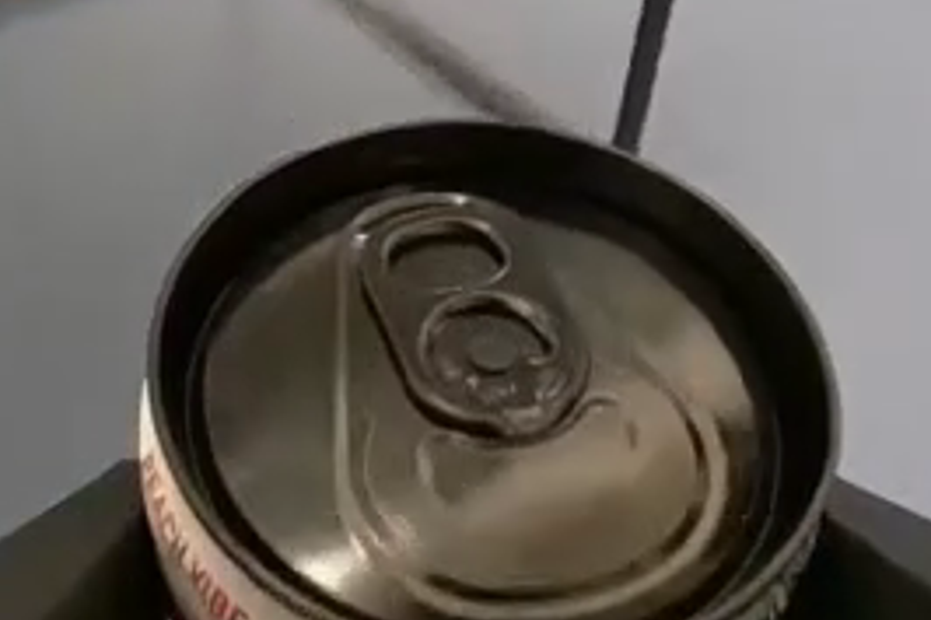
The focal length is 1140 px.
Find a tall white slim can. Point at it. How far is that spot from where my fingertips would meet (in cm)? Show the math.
Where the fingertips would meet: pixel (466, 510), depth ≈ 11.0 cm
Tall white slim can: pixel (481, 516), depth ≈ 8.1 cm
Forward = object depth - fingertip depth = 8.1 - 11.0 = -2.9 cm
Right of the fingertips ≈ -0.2 cm
Down from the fingertips ≈ -0.5 cm
Straight-line distance = √(forward² + right² + down²) = √((-2.9)² + (-0.2)² + (-0.5)²) = 2.9 cm
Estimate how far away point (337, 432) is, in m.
0.09
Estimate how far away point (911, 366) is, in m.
0.32
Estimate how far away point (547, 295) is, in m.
0.09
